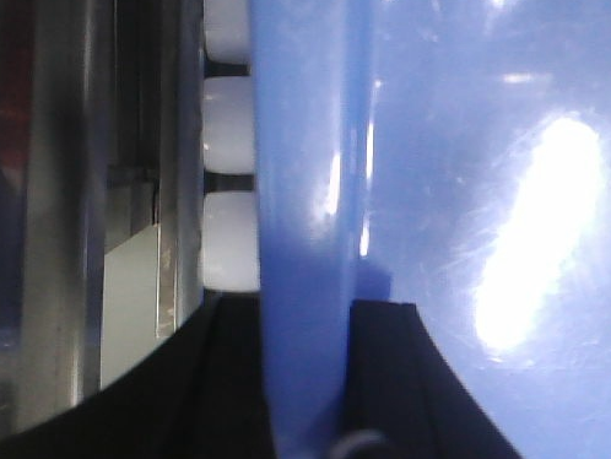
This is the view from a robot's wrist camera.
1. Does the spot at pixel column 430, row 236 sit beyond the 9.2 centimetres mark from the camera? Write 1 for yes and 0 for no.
1
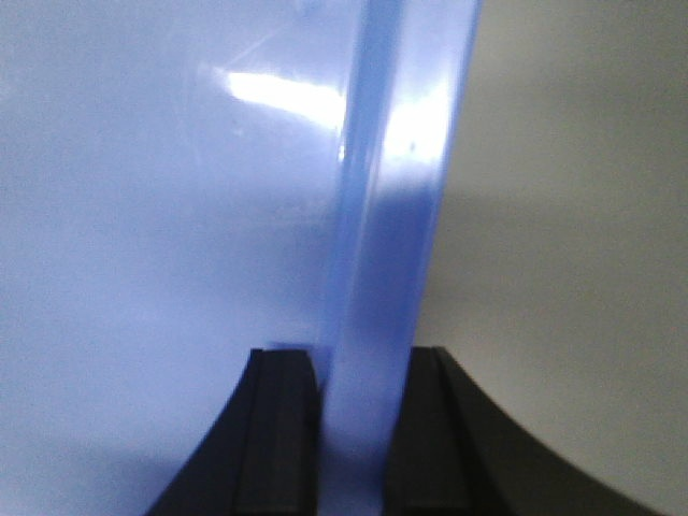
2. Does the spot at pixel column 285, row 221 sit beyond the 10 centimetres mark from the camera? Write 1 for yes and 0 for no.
1
